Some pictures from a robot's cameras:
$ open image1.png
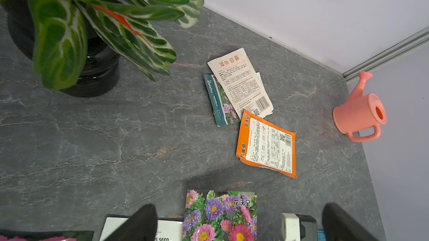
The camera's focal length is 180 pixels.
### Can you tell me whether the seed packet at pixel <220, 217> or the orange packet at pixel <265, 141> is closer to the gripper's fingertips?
The seed packet.

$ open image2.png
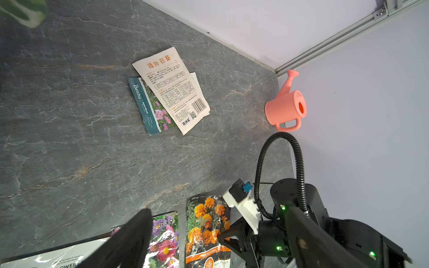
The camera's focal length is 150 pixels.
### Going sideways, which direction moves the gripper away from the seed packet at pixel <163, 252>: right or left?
Right.

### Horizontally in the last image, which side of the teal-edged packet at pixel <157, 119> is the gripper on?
Right.

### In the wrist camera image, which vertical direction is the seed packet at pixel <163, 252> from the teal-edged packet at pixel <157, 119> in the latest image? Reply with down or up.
Down.

